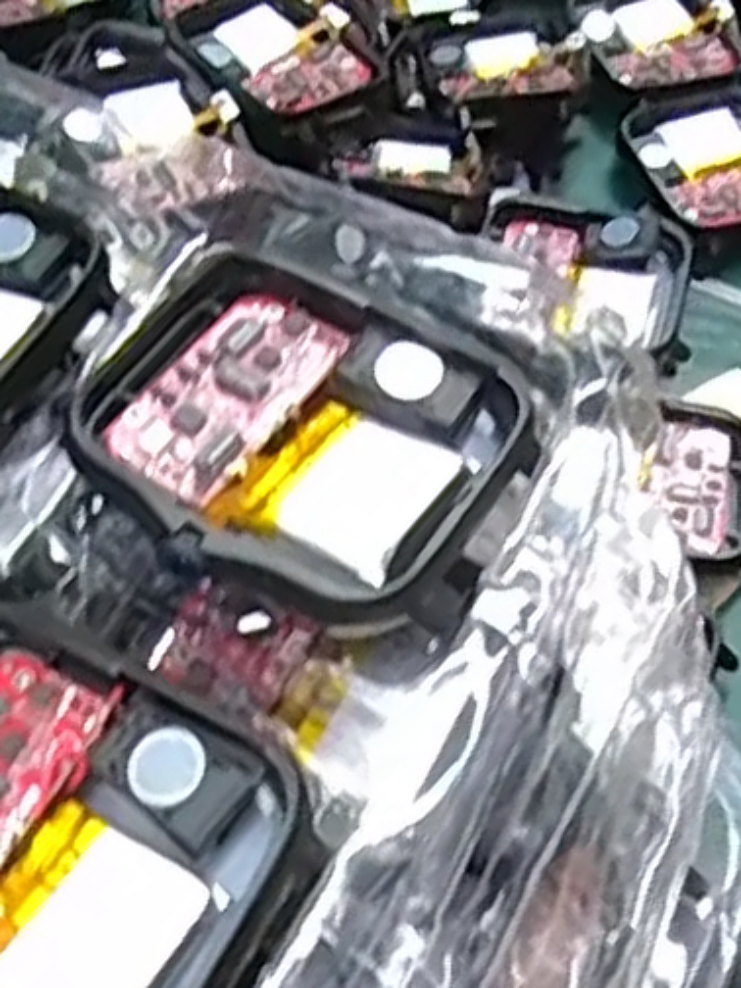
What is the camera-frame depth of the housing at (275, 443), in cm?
14.2
